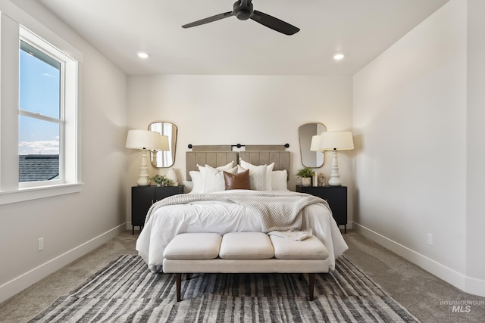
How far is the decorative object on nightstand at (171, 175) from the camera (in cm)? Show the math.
Opposite edges: (171, 168), (175, 185)
True size ~ 31.5 cm
Apparent size = sqrt((175 - 171)**2 + (185 - 168)**2) = 17 px
Focal length ~ 250 px
Depth = focal length * true size / apparent size = 250 * 31.5 / 17 = 463.2 cm
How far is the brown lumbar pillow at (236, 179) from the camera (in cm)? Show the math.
Opposite edges: (224, 179), (249, 180)
True size ~ 35.9 cm
Apparent size = sqrt((249 - 224)**2 + (180 - 179)**2) = 25 px
Depth = focal length * true size / apparent size = 250 * 35.9 / 25 = 359.0 cm
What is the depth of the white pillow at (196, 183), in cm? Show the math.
Opposite edges: (194, 170), (196, 193)
True size ~ 36.7 cm
Apparent size = sqrt((196 - 194)**2 + (193 - 170)**2) = 23 px
Depth = focal length * true size / apparent size = 250 * 36.7 / 23 = 398.9 cm
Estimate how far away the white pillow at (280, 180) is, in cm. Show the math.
Opposite edges: (279, 170), (279, 190)
True size ~ 33.4 cm
Apparent size = 190 - 170 = 20 px
Depth = focal length * true size / apparent size = 250 * 33.4 / 20 = 417.5 cm
